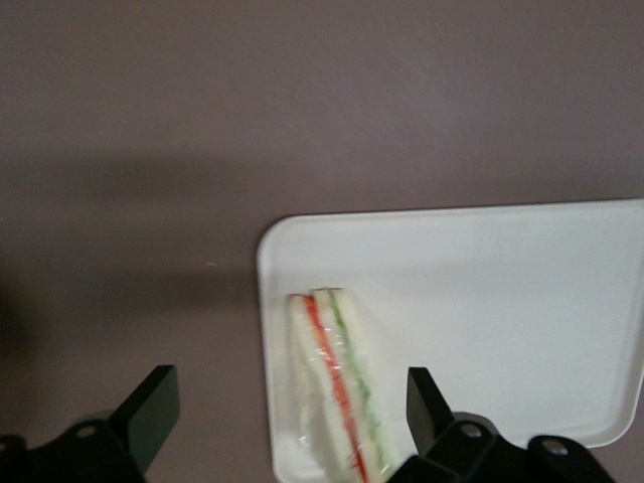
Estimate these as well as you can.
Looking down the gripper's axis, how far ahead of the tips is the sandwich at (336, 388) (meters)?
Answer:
Approximately 0.111 m.
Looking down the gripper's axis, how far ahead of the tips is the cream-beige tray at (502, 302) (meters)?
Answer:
Approximately 0.187 m.
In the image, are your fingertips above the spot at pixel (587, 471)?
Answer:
Yes.
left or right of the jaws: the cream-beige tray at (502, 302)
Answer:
Right.
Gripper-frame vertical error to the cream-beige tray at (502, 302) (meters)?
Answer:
Down by 0.030 m.
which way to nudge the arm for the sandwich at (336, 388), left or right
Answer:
Right.
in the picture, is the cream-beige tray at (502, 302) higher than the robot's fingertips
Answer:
Yes.
